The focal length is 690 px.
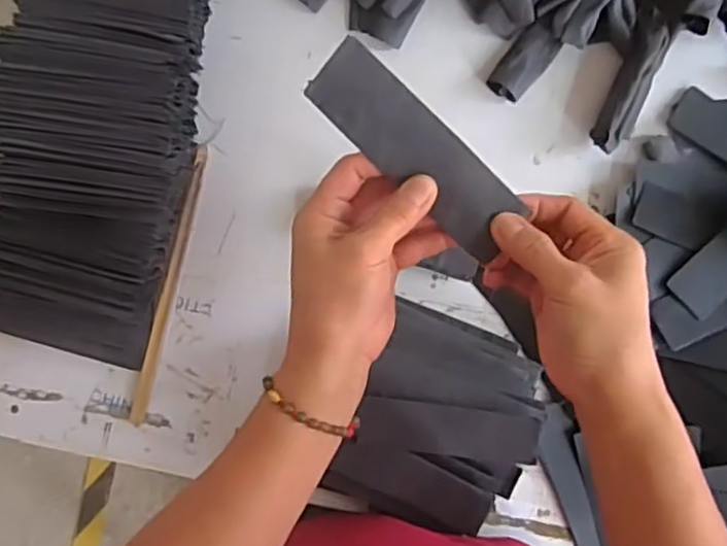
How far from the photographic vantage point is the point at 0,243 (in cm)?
63.0

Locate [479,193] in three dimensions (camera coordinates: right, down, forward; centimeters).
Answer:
(6.9, -4.7, 40.8)

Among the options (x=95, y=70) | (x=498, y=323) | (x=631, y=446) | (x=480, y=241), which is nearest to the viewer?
(x=631, y=446)

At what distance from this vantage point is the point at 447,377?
0.590 m

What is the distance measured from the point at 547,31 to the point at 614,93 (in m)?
0.085

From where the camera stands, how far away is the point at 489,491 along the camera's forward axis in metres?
0.581

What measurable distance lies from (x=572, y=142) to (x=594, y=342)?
1.122ft

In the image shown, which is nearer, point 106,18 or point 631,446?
point 631,446

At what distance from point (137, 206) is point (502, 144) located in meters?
0.345

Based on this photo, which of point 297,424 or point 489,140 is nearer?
point 297,424

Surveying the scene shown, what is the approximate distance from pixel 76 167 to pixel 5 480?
3.759 ft

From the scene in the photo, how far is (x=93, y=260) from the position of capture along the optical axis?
61.7cm

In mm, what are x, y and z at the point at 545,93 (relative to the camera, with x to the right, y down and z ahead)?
(176, -174, 665)

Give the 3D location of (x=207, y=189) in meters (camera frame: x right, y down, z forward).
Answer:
(-0.152, -0.082, 0.671)

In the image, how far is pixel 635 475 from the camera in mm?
372

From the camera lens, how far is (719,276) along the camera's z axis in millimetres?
622

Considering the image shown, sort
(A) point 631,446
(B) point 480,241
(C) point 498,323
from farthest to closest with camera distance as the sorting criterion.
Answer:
(C) point 498,323
(B) point 480,241
(A) point 631,446

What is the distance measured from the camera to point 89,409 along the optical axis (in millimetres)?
666

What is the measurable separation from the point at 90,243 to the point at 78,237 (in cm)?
1.2

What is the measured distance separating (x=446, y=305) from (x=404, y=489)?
6.92 inches

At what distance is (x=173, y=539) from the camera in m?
0.379

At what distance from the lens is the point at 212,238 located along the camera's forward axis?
0.671 m
